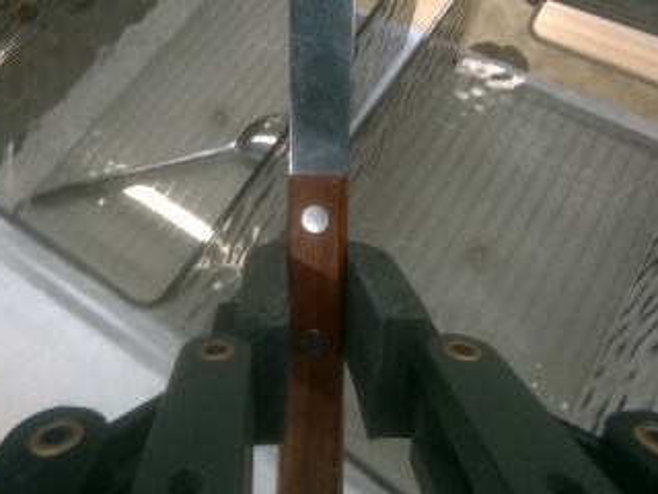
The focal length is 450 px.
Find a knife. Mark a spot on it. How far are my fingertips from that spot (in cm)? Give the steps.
Where the fingertips would meet: pixel (310, 273), depth ≈ 11.2 cm
Knife: pixel (319, 155), depth ≈ 8.3 cm
Forward = object depth - fingertip depth = 8.3 - 11.2 = -2.9 cm
Right of the fingertips ≈ 0.0 cm
Down from the fingertips ≈ -2.4 cm
Straight-line distance = √(forward² + right² + down²) = √((-2.9)² + 0.0² + (-2.4)²) = 3.8 cm
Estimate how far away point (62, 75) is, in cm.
26.9
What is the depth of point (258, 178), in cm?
19.0
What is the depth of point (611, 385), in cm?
19.9
